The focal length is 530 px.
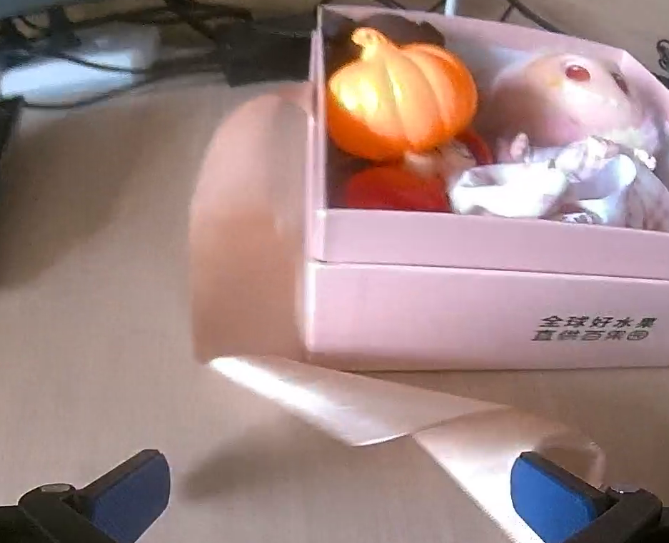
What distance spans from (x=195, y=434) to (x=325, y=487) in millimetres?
45

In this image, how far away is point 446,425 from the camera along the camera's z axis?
0.157m

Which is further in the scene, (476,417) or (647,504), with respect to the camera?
(476,417)

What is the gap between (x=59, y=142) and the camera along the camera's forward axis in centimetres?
28.7

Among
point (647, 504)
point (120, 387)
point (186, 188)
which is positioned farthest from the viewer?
point (186, 188)

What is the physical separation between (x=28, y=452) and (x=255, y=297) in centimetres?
10.4

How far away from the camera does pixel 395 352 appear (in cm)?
17.6

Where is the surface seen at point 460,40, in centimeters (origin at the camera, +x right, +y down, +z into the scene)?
(7.0, -13.3, 27.8)

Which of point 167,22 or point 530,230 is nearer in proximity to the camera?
point 530,230

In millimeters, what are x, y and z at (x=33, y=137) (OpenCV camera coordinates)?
(-188, -89, 292)

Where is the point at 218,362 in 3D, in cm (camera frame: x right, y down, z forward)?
(-4.0, 3.1, 17.9)

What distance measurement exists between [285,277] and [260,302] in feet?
0.054

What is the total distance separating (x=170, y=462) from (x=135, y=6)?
0.336 m

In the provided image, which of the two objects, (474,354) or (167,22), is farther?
(167,22)

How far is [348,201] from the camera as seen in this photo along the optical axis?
0.181 m

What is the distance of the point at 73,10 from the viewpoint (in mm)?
334

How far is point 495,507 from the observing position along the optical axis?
14.6 cm

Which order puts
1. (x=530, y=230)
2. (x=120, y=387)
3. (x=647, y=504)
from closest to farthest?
(x=647, y=504)
(x=530, y=230)
(x=120, y=387)

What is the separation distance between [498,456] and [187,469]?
0.095 metres

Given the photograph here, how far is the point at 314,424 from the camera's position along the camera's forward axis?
6.51 inches

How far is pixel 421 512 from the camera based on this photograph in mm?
148

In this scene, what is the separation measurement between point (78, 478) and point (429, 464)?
0.371 feet

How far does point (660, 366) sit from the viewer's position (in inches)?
7.42
